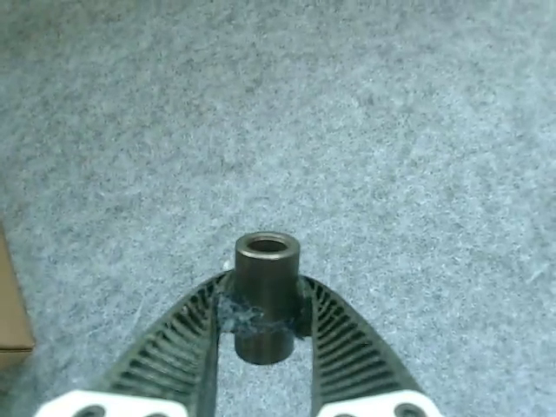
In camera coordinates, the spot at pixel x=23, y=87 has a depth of 27.8 cm.
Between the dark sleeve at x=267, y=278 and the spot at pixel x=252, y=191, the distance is 12.7 cm.
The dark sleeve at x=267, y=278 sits 10.6 cm from the camera.
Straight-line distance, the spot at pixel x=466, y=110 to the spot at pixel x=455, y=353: 13.6 cm.
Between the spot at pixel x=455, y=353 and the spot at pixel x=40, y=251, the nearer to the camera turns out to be the spot at pixel x=455, y=353.
